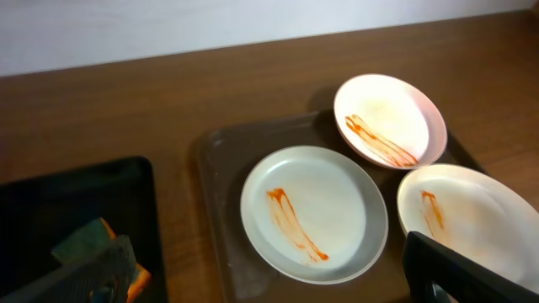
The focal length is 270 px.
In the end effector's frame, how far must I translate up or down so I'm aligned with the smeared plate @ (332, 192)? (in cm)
15.0 centimeters down
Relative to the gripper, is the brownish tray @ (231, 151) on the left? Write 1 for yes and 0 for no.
1
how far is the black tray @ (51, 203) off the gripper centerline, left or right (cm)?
28.0 centimeters left
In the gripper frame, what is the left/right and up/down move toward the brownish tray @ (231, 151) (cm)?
6.0 centimeters left, 11.1 centimeters down
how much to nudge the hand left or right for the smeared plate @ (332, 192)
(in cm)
8.8 centimeters right
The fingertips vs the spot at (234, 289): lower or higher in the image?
higher
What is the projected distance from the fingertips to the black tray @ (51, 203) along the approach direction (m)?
0.211 meters
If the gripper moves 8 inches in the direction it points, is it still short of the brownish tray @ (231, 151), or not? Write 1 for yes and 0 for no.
1
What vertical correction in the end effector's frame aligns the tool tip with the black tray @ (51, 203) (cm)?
13.9 centimeters down
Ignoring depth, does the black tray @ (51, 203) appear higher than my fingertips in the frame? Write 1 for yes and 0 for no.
1
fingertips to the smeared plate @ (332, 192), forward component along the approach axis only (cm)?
25.4 centimeters
